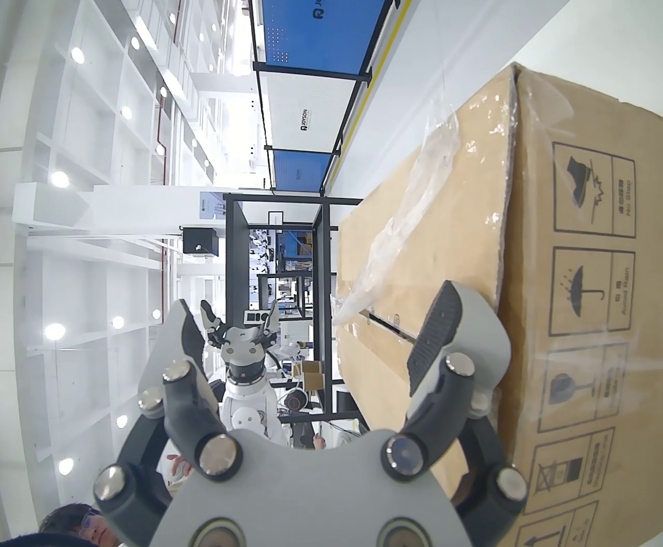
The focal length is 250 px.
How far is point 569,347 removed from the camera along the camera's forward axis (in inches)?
3.54

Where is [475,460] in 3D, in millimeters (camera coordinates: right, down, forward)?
(43, 54, 71)

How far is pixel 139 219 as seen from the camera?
3.330m

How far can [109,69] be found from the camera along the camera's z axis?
307.3 centimetres

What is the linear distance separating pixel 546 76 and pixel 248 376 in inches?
18.75

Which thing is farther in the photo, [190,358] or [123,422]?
[123,422]

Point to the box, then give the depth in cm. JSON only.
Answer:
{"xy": [565, 269], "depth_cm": 8.8}

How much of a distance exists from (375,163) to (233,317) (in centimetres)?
163.1

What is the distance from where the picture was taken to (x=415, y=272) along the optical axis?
148 millimetres

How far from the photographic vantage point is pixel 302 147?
271.6cm

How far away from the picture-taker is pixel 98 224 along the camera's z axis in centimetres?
318.5

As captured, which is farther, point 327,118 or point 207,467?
point 327,118

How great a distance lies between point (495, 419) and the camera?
0.093 metres

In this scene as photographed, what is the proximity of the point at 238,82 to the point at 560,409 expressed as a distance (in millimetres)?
6037

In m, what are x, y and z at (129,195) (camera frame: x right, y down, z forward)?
(-2.709, -1.076, 3.262)

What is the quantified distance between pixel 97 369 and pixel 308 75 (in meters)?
4.328

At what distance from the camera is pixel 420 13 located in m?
1.241

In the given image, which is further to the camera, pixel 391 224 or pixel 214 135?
pixel 214 135
